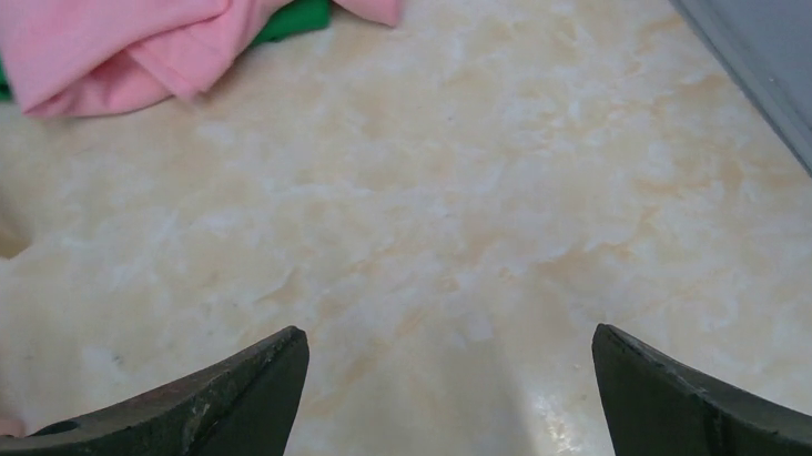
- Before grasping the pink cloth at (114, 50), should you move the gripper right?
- no
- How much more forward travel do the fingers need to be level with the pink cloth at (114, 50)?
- Looks like 174 millimetres.
